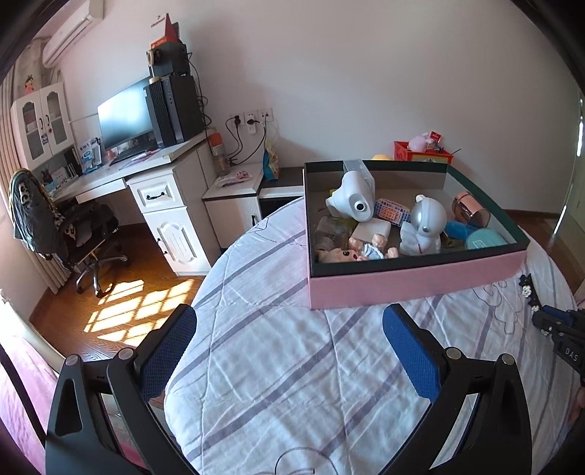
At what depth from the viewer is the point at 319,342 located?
17.8 centimetres

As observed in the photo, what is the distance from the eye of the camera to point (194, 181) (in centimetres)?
103.0

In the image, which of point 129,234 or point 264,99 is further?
point 129,234

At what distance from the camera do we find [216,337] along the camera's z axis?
7.39 inches

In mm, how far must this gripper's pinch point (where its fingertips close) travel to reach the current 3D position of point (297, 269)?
120

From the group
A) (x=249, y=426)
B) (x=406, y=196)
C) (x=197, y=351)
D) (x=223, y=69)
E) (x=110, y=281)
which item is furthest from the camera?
(x=110, y=281)

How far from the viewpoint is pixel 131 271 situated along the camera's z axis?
136.1 centimetres

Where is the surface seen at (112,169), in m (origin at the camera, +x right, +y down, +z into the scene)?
(-1.015, -0.412, 0.961)

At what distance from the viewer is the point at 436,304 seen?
0.187 metres

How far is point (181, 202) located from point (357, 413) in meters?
1.024

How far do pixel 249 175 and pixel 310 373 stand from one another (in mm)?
1133

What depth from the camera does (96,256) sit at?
1.317 metres

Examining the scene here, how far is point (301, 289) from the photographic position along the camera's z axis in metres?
0.227

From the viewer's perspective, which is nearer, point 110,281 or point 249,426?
point 249,426

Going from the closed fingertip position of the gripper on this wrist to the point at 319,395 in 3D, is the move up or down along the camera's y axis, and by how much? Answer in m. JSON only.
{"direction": "down", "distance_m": 0.082}

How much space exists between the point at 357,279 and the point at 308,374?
0.289 feet

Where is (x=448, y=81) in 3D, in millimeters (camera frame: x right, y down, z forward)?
(1018, -1009, 872)

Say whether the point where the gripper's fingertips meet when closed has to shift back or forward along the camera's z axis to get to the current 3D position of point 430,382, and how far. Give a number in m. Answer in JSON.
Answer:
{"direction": "back", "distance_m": 0.075}

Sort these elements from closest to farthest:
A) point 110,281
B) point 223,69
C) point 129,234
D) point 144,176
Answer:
point 144,176 → point 223,69 → point 110,281 → point 129,234

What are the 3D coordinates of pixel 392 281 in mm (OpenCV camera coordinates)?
(92, 36, 181)

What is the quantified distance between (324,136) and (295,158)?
0.227 metres

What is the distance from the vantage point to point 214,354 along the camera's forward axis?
6.81 inches

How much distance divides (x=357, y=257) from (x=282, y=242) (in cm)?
11.2

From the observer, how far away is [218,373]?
0.520 ft

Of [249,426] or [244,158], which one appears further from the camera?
[244,158]

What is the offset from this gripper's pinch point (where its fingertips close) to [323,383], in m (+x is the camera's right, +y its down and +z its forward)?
(0.028, 0.076, 0.017)

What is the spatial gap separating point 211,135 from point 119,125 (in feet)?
2.277
